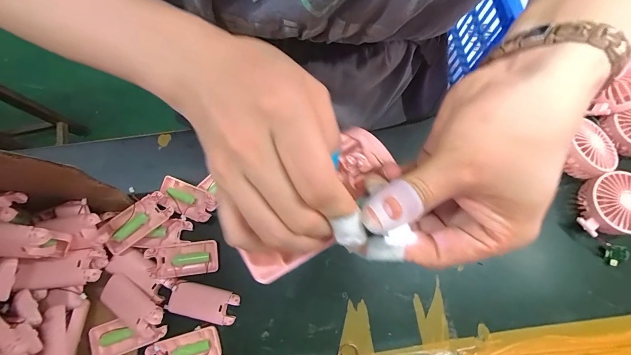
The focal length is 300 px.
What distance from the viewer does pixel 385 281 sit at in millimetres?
438

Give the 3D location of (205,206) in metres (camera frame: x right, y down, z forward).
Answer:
(-0.162, 0.042, 0.446)

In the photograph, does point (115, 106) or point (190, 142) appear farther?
point (115, 106)

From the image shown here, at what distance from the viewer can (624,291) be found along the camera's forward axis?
0.423 metres

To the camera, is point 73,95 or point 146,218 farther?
point 73,95

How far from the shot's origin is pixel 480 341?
1.358 ft

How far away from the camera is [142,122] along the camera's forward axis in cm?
165.3

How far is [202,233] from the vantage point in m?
0.445

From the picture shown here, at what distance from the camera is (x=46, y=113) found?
4.137ft

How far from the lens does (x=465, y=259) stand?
15.3 cm

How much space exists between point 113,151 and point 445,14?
471mm

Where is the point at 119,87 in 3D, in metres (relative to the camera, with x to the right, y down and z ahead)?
(-1.035, -0.477, 1.604)

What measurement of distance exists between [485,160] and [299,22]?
15.1cm

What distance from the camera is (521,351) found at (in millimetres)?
406

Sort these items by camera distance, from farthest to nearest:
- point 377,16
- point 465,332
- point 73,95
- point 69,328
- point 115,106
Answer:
point 115,106 > point 73,95 > point 465,332 > point 69,328 > point 377,16

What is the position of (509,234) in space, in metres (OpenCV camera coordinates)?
(0.092, 0.027, 0.144)

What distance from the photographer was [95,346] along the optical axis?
400 millimetres

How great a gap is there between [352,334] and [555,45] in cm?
39.9

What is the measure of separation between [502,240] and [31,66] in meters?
1.715

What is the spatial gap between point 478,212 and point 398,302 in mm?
327

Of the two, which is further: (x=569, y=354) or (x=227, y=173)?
(x=569, y=354)

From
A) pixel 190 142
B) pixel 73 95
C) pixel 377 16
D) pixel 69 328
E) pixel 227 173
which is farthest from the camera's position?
pixel 73 95

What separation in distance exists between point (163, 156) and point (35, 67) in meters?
1.269
